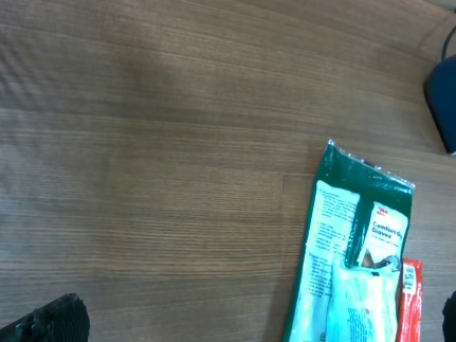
If the robot collected items in top-down order as shown in the photo, which of the barcode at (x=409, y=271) or the packet at (x=361, y=199) would be collected later?
[1] the packet
[2] the barcode
2
Is the packet at (x=361, y=199)'s pixel x-coordinate greater than half the image width?
[1] no
[2] yes
2
